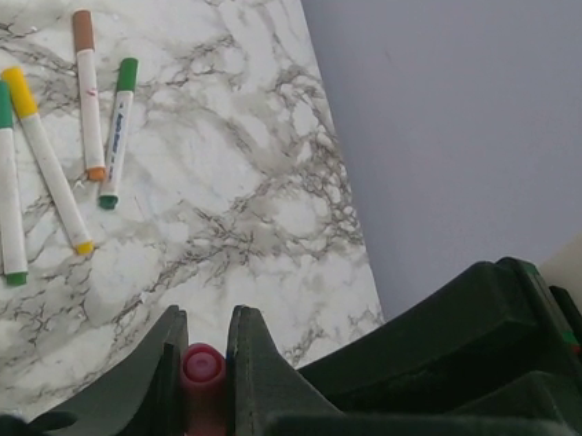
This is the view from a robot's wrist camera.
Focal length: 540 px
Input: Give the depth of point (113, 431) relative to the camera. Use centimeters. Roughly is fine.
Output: 6 cm.
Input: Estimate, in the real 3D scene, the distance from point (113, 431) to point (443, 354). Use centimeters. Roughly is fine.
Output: 10 cm.
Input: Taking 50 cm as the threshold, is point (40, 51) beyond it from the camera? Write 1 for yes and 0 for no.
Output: 0
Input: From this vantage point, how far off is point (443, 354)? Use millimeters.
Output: 141 mm.
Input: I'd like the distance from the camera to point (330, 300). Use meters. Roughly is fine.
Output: 0.60 m.
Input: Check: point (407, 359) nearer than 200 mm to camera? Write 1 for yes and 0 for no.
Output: 1
